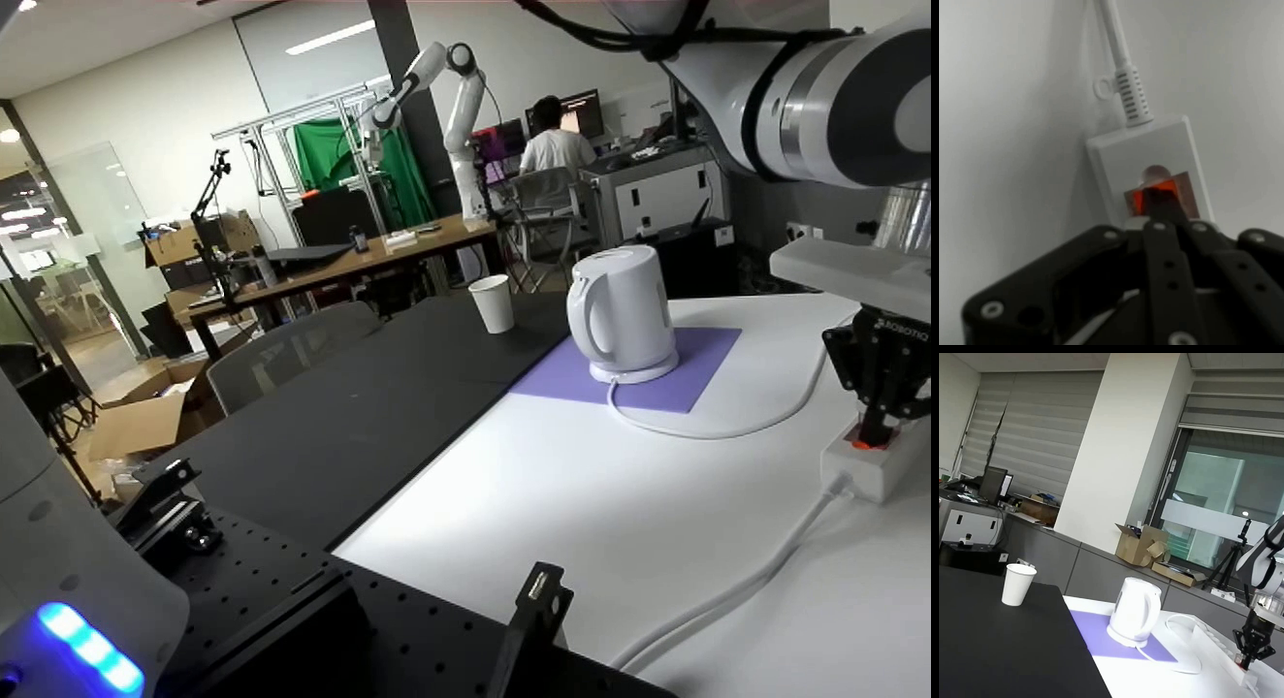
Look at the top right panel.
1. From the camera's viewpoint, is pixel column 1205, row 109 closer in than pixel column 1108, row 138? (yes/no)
no
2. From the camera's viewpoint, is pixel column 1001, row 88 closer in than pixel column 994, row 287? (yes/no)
no
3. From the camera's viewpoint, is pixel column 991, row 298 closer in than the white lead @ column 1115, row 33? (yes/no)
yes
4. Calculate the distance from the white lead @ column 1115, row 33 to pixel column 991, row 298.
about 5.8 inches
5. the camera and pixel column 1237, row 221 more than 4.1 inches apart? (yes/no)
yes
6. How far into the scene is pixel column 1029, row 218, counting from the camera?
about 7.8 inches
